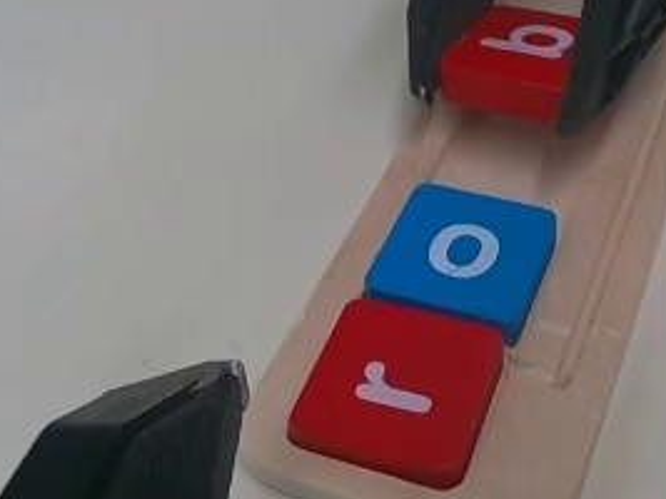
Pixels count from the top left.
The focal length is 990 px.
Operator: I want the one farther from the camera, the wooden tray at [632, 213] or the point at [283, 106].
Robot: the point at [283, 106]
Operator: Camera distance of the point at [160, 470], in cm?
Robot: 8.5cm
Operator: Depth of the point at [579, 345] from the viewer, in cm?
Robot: 17.8cm
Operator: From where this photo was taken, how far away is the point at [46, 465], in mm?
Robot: 79mm
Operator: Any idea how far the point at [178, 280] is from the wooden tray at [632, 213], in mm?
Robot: 94mm
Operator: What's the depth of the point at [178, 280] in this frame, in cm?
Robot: 20.8cm
